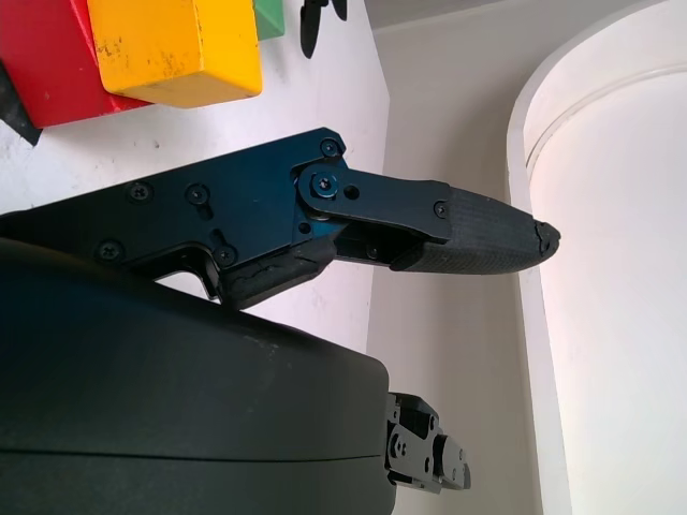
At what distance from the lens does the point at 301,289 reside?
0.500 m

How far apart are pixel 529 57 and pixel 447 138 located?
345 millimetres

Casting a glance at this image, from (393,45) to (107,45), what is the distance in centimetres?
140.9

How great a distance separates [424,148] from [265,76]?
76.2cm

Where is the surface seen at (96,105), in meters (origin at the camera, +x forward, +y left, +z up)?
(0.179, 0.110, 0.065)

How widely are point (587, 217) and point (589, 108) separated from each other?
32.3 centimetres

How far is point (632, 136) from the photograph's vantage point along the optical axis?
3.012ft

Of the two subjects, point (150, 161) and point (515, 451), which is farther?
point (515, 451)

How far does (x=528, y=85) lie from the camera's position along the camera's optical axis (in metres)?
0.914

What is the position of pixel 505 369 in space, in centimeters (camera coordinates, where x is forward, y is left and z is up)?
(77.1, -28.0, -20.4)

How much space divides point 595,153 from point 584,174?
0.211ft

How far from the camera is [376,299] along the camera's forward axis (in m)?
0.930

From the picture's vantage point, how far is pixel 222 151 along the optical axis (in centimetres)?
34.0

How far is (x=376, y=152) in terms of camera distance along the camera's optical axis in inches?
34.13

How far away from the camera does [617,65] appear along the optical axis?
0.993m

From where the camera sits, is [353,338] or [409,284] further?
[409,284]

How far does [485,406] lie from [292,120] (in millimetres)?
589

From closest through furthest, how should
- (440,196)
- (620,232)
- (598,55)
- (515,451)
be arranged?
(440,196), (515,451), (620,232), (598,55)

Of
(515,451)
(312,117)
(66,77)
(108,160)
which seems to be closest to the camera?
(66,77)

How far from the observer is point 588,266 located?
0.802 metres

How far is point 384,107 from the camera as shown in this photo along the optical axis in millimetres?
971

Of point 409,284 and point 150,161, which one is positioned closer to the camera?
point 150,161

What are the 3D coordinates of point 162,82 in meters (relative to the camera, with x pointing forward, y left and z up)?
(0.166, 0.075, 0.070)
